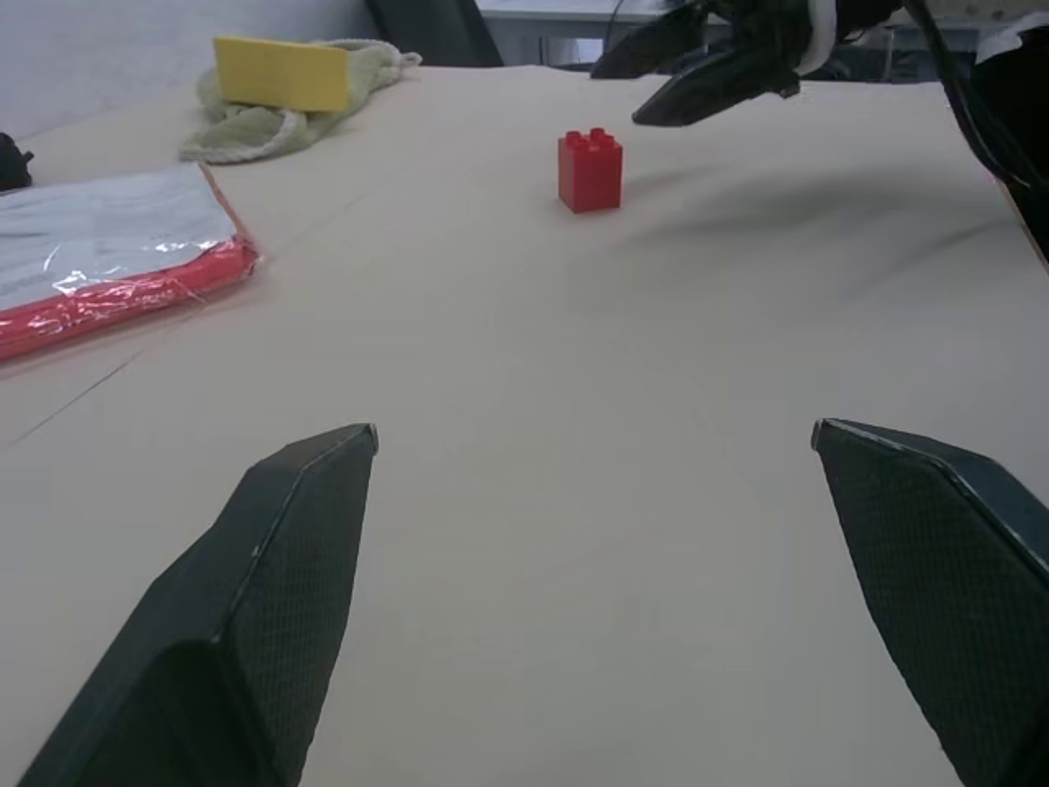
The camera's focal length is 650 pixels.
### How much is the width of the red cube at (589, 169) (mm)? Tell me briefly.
The true width of the red cube at (589, 169) is 40 mm.

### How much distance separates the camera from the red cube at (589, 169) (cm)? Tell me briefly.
Looking through the camera, the red cube at (589, 169) is about 38.5 cm away.

